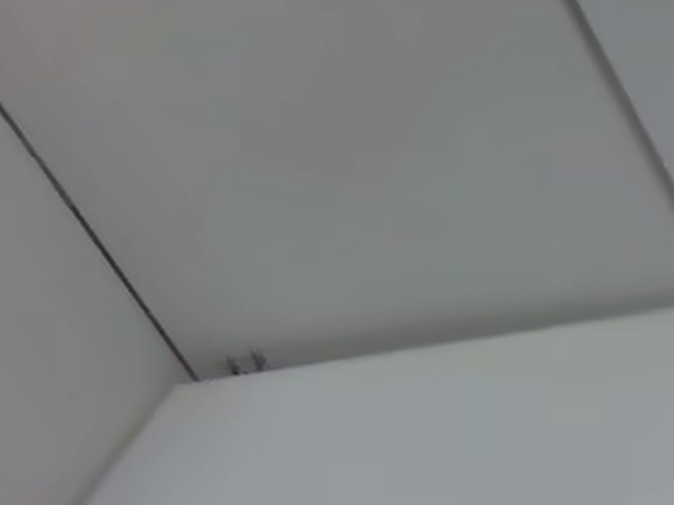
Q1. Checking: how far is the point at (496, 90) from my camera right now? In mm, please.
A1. 726 mm

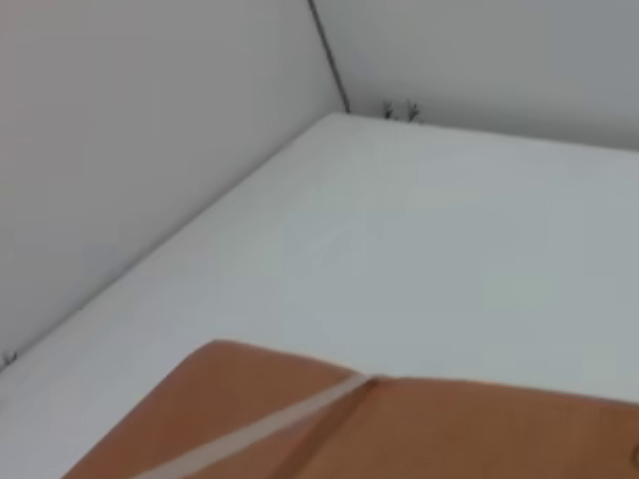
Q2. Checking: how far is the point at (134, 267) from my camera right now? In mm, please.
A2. 906 mm

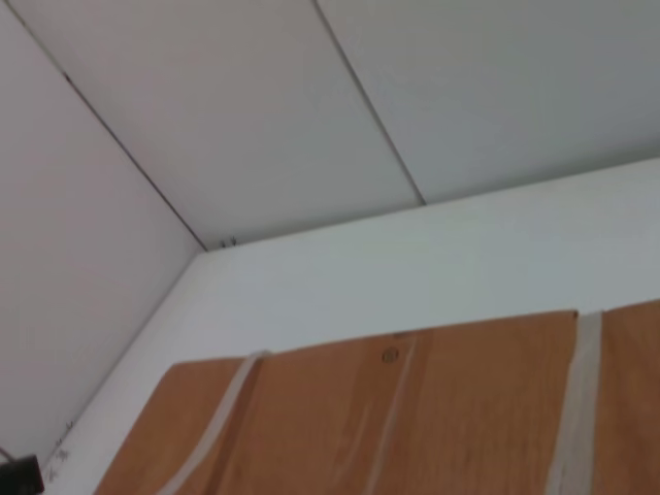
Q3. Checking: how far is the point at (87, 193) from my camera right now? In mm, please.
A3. 884 mm

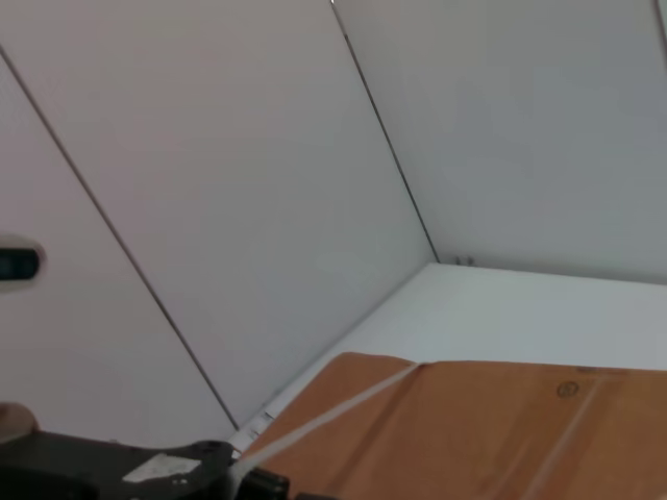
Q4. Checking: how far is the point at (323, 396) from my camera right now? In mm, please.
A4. 774 mm

